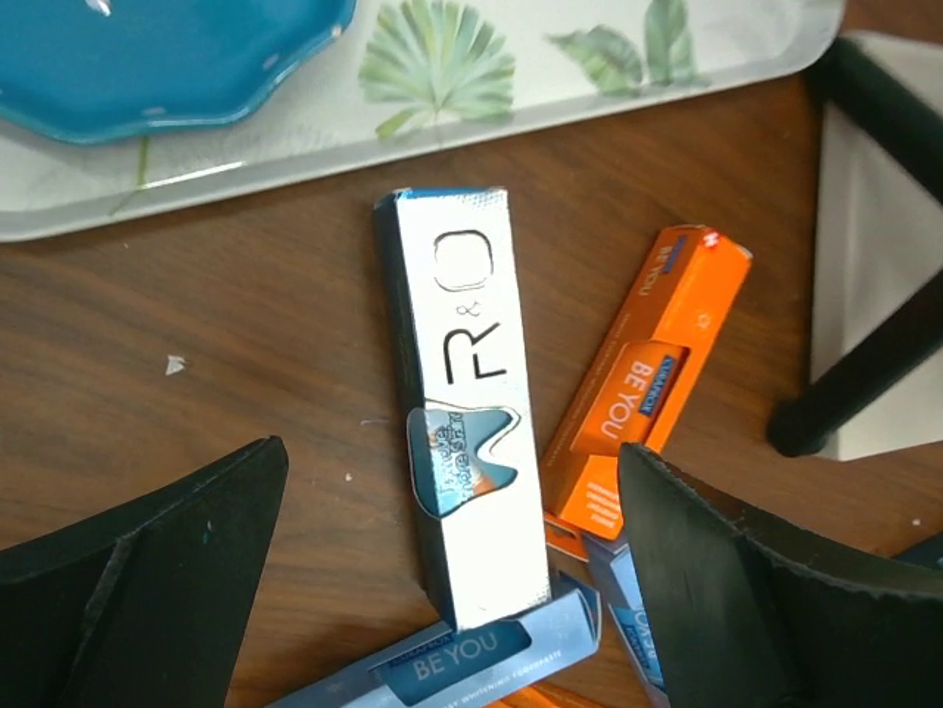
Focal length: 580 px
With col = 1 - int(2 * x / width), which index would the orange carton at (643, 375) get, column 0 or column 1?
column 0

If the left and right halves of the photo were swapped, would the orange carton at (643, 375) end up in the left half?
yes

